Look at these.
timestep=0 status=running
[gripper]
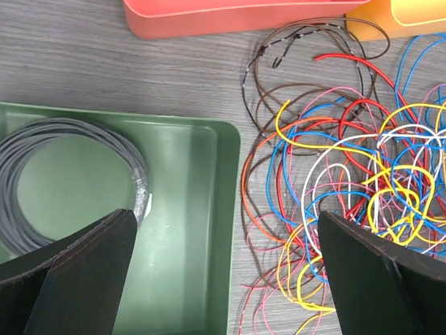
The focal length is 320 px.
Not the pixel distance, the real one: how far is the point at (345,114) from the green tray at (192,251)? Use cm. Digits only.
18.8

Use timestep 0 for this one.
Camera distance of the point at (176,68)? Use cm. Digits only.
26.1

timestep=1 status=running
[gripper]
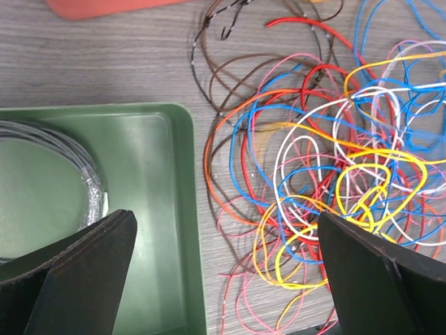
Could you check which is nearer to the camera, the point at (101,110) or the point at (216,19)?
point at (101,110)

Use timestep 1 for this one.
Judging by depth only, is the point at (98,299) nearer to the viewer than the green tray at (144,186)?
Yes.

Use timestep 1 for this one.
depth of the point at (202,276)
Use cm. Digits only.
21.9

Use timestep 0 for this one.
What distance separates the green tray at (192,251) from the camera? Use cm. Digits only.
28.2

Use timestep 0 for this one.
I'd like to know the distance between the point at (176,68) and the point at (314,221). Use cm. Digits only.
18.9

